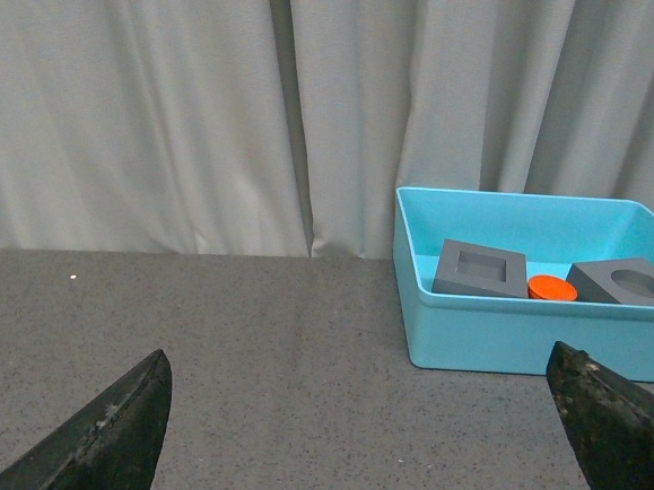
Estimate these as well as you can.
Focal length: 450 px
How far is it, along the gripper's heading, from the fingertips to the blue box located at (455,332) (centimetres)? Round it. About 27 cm
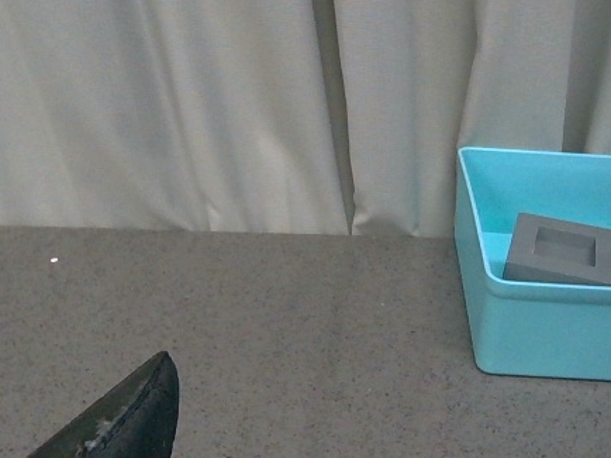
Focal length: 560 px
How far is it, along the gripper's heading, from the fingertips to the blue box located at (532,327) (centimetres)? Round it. About 26 cm
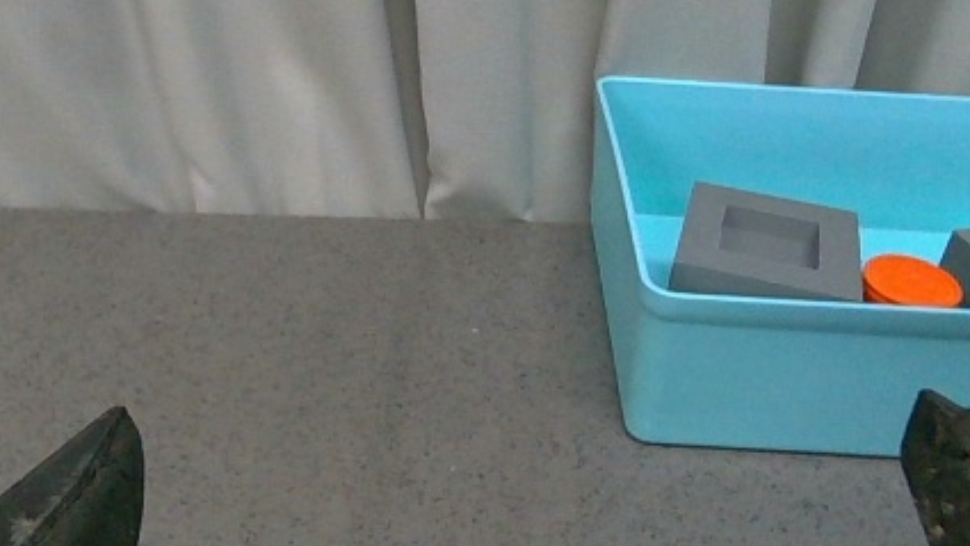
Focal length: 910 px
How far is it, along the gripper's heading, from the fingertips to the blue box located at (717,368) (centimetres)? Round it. About 27 cm
